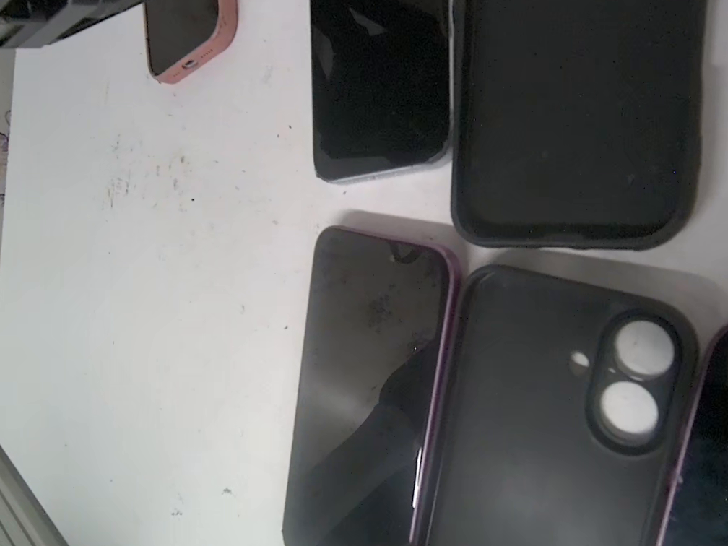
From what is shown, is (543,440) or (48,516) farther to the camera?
(48,516)

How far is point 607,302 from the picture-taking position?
143mm

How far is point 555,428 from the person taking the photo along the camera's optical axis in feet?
0.497

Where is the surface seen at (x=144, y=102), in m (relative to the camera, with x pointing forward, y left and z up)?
(0.327, 0.139, 0.101)

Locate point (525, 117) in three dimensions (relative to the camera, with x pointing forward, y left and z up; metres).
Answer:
(0.163, -0.055, 0.048)

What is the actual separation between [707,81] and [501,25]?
67 mm

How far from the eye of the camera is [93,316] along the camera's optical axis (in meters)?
0.373

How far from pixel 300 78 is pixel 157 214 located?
0.451 feet

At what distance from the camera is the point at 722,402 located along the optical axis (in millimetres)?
121

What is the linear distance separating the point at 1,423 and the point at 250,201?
1.397 feet

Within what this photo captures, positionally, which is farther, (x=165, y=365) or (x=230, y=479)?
(x=165, y=365)

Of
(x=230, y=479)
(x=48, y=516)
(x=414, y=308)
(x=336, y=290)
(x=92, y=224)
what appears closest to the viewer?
(x=414, y=308)

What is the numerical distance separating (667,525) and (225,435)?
0.215 metres

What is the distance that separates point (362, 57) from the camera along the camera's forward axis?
0.204m

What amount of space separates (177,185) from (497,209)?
0.685 ft

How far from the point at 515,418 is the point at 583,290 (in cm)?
4.6

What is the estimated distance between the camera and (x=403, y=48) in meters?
0.191

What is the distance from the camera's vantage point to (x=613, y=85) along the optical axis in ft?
0.477

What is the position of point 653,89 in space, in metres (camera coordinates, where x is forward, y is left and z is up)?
(0.138, -0.084, 0.049)

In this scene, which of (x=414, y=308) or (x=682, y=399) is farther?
(x=414, y=308)

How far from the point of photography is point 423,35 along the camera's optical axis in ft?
0.608

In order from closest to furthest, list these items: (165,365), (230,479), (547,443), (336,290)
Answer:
(547,443) < (336,290) < (230,479) < (165,365)

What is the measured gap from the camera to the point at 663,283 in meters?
0.138
